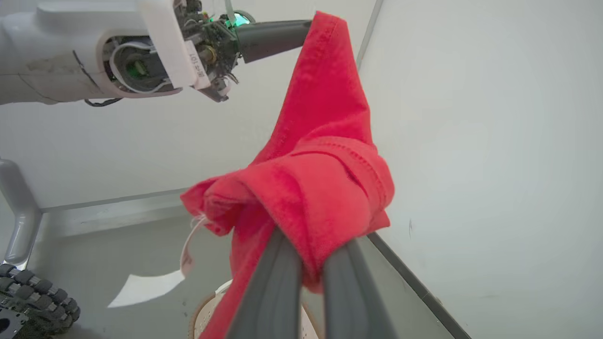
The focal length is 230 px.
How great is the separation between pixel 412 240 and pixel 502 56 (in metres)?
0.528

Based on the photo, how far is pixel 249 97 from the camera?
2.454 feet

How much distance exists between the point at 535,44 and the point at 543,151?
210 mm

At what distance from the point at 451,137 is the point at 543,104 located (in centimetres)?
19.0

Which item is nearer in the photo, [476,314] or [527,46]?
[527,46]

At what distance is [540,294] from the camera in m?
0.448

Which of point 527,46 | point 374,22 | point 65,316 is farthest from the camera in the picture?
point 374,22

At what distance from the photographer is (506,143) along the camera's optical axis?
50.3 cm

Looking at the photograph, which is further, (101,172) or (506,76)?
(101,172)

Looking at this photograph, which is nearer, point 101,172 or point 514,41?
point 514,41

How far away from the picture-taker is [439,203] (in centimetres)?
64.7

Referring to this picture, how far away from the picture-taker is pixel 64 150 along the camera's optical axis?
2.066 ft

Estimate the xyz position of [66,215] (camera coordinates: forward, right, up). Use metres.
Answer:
(0.704, -0.748, -0.146)

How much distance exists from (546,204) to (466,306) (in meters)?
0.334

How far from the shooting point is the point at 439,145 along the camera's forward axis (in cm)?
63.6

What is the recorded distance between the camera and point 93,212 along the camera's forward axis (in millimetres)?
746

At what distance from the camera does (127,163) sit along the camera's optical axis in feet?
2.392

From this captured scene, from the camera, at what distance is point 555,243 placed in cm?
43.0

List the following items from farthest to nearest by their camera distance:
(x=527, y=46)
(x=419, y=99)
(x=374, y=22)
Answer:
(x=374, y=22)
(x=419, y=99)
(x=527, y=46)

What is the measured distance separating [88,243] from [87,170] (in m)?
0.220

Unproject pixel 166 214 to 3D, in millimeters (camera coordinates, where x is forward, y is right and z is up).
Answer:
(810, -475, -159)

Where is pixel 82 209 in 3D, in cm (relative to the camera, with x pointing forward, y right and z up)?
(74.2, -72.6, -13.2)

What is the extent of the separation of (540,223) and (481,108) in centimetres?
27.8
